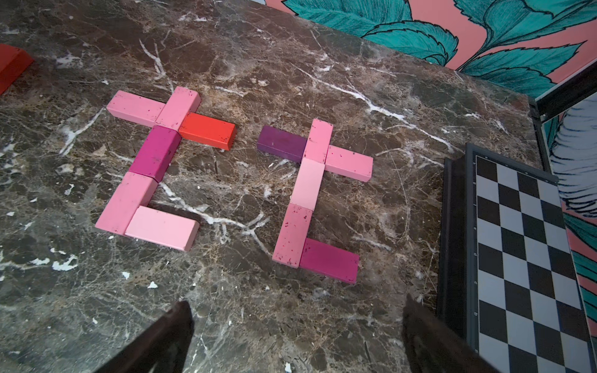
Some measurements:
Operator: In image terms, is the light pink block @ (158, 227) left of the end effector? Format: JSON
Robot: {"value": true}
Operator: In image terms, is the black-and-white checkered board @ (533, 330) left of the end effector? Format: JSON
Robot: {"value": false}
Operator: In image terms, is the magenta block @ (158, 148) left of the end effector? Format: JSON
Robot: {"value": true}
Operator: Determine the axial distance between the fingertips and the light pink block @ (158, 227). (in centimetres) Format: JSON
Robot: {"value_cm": 10.9}
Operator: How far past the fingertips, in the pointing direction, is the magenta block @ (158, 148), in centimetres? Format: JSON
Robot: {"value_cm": 17.1}
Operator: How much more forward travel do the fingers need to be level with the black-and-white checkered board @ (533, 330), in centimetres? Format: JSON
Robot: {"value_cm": 6.3}
